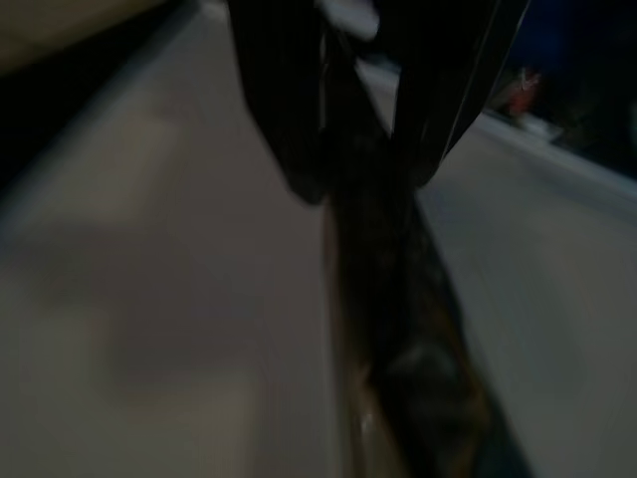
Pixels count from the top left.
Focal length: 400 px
Q: Could you estimate how far the surface at (x=503, y=97) is from the camera in inches?
A: 33.9 inches
Q: For this image, determine the depth of the surface at (x=434, y=97). Use inches.
A: 2.7 inches
Q: distance from camera to the surface at (x=468, y=80) in inches?
A: 2.6 inches
Q: What depth does the camera see the surface at (x=467, y=100) at in inches?
A: 3.0 inches
Q: Tell me how far into the scene the surface at (x=309, y=174) sits, measured from the camera. Use inches.
A: 3.3 inches
Q: From the camera, how far is the surface at (x=405, y=186) in inches?
A: 3.2 inches
Q: Taking depth into account, what's the distance between the surface at (x=503, y=97) and the surface at (x=309, y=174) in inches?
A: 36.6 inches
